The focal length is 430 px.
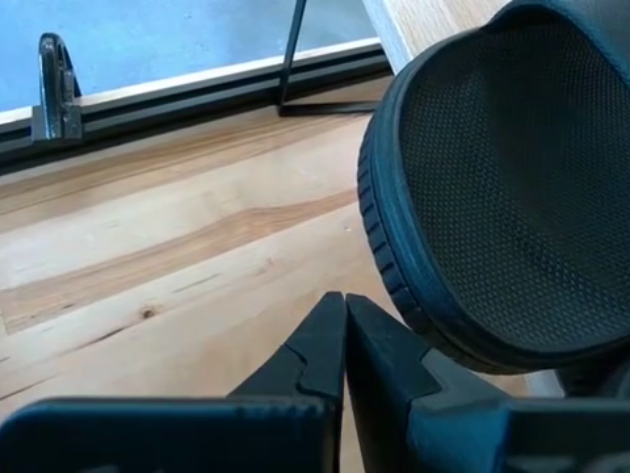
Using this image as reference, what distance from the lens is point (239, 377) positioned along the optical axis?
0.229 meters

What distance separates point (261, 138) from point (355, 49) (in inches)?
4.79

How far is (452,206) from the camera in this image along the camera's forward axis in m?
0.099

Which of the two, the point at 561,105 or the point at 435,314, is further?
the point at 561,105

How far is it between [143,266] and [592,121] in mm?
222

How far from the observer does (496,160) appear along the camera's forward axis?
4.27 inches

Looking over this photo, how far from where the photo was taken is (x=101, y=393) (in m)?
0.210

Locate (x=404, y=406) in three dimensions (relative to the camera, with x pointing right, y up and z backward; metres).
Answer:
(0.013, -0.024, -0.060)

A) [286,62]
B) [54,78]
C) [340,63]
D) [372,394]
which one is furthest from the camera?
[340,63]

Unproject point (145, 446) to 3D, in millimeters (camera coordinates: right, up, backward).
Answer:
(-14, -17, -34)

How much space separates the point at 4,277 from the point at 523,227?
0.816 ft

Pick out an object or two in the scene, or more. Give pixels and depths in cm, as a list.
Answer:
- black slide (546, 185): 10.9 cm

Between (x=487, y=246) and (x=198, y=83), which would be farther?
(x=198, y=83)

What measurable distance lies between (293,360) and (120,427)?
0.036 meters

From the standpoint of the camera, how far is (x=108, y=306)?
229mm

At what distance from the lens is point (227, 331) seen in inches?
9.41

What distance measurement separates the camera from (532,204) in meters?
0.106

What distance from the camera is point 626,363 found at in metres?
0.091
